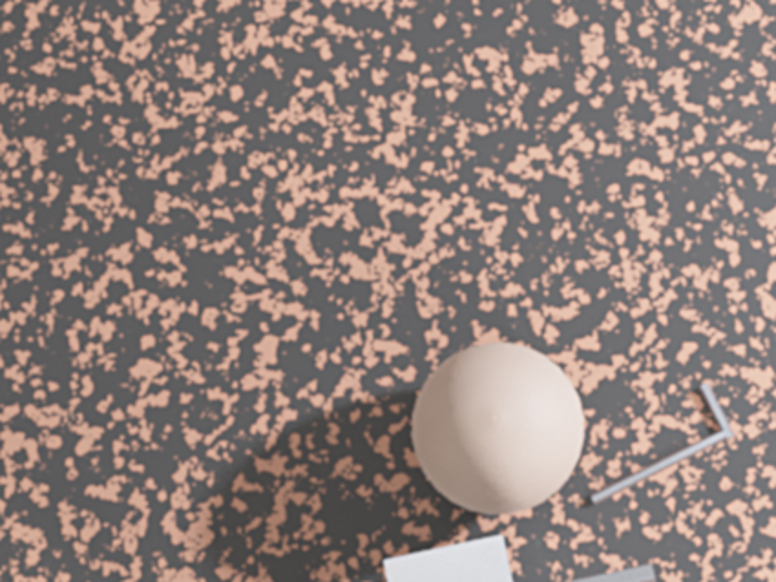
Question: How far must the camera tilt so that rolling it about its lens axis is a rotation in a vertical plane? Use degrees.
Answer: Roughly 78 degrees

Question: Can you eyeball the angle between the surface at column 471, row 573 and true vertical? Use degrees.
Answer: Roughly 90 degrees

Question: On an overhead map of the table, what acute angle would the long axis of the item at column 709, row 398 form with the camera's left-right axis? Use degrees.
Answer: Roughly 25 degrees

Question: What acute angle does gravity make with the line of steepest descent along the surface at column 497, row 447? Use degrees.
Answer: Roughly 70 degrees

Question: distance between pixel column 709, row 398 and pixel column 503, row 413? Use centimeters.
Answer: Roughly 10.6 cm

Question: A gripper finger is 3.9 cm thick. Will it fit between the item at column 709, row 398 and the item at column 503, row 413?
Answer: No

